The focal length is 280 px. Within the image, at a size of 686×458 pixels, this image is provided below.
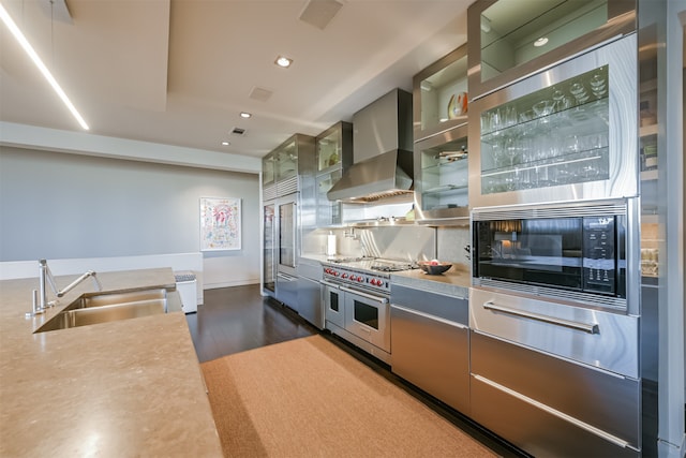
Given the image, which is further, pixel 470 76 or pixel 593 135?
pixel 470 76

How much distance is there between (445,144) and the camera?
2.43m

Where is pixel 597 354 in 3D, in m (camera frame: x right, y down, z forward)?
(1.22, 0.60, 1.35)

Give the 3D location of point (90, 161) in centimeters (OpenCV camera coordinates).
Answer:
(-465, -124, 519)

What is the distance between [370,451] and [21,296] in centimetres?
249

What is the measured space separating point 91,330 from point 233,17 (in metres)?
2.17

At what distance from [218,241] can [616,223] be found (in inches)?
261

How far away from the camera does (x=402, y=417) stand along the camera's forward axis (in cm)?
201

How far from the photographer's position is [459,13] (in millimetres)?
2002

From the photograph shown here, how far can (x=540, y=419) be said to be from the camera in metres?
1.53

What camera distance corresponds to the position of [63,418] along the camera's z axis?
2.11 ft

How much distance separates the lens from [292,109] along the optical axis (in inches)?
142

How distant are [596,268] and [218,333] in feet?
12.5

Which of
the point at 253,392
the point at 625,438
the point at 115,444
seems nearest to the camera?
the point at 115,444

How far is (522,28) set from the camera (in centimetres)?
192

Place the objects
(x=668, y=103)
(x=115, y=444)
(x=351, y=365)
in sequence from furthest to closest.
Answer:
(x=351, y=365) > (x=668, y=103) > (x=115, y=444)

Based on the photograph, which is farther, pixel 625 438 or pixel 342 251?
pixel 342 251

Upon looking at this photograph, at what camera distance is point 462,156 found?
2467 millimetres

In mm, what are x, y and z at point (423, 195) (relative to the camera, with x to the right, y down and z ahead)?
(764, -314, 2660)

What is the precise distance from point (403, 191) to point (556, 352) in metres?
1.89

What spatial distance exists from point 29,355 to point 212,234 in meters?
5.70

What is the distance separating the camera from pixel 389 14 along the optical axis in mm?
2027
